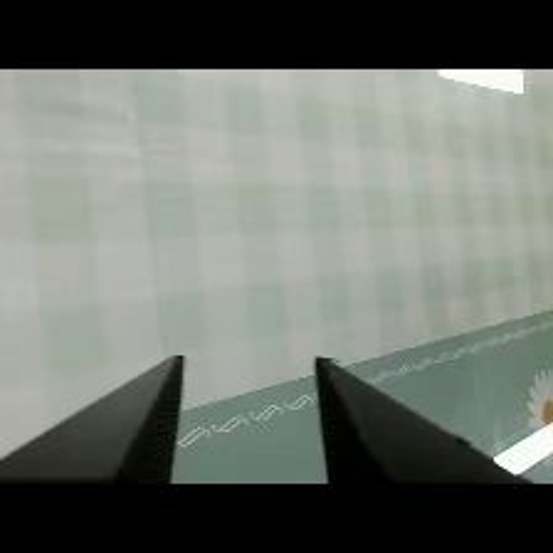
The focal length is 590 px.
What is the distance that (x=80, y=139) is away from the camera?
1.237ft

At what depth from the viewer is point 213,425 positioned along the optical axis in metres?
0.420

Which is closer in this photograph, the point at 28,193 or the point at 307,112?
the point at 28,193

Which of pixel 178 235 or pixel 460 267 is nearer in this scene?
pixel 178 235

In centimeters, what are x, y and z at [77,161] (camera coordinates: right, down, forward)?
(-11.3, -7.9, 37.4)

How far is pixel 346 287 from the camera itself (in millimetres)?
526

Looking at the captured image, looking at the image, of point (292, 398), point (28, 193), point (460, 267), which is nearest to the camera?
point (28, 193)

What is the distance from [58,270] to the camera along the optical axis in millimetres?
359

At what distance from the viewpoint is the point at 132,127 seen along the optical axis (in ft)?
1.318

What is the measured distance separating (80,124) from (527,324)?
23.16 inches

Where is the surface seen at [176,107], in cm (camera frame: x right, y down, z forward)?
(-5.8, -12.9, 42.7)

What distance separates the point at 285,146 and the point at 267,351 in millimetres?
172

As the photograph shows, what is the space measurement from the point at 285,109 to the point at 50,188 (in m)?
0.222

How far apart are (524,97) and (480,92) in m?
0.117

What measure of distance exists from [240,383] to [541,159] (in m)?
0.597

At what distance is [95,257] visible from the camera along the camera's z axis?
14.78 inches

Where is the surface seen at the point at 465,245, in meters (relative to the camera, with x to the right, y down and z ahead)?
(0.231, -0.045, 0.660)

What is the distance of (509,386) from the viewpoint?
689 millimetres

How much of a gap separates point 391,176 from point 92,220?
32.3 cm

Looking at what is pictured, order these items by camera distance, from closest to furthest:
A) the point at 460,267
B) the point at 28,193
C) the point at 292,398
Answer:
the point at 28,193 < the point at 292,398 < the point at 460,267

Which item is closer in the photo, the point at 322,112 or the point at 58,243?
the point at 58,243

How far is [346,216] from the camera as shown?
21.11 inches

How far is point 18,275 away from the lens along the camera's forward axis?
34.4cm
